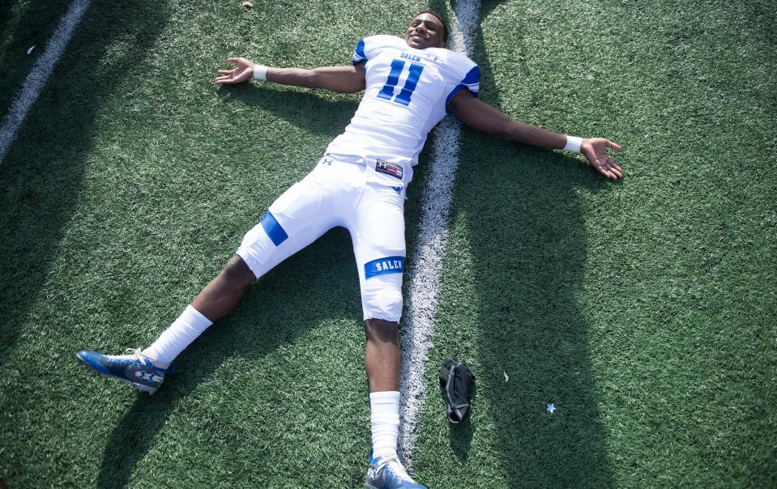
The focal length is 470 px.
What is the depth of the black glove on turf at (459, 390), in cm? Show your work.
Opposite edges: (459, 361), (451, 422)
Actual size ≈ 36.9 cm
Apparent size = √((459 - 451)² + (422 - 361)²) = 62 px
Distance = focal length · actual size / apparent size = 470 · 36.9 / 62 = 279.7 cm
